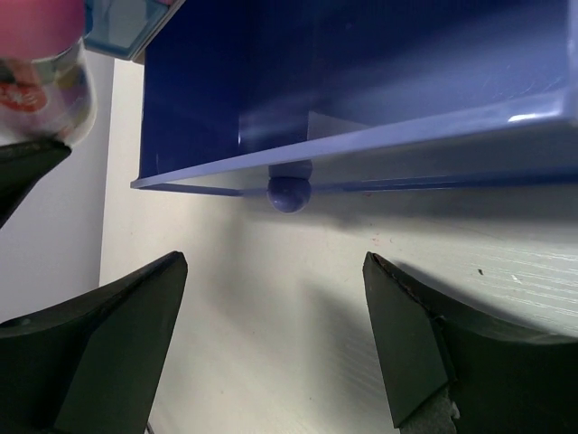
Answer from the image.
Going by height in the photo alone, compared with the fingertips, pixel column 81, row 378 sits lower.
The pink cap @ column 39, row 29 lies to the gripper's left.
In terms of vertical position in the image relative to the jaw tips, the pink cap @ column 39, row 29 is further up.
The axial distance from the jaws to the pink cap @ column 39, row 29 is 1.5 inches.
